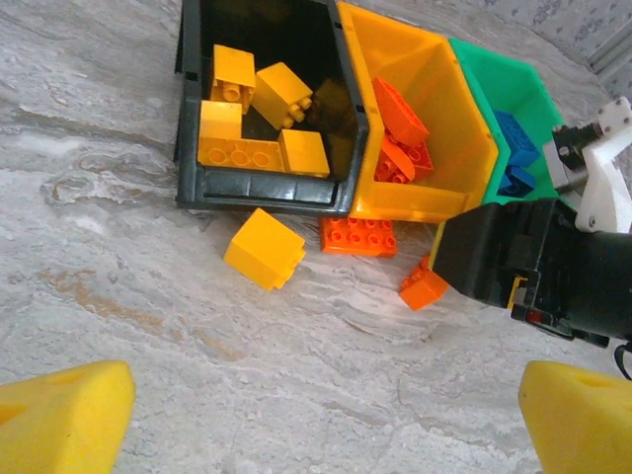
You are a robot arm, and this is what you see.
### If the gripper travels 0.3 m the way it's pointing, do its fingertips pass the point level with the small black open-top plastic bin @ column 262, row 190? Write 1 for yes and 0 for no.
1

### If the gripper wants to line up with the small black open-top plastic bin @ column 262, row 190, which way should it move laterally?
left

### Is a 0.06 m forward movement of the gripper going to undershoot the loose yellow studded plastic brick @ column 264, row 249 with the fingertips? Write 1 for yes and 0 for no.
1

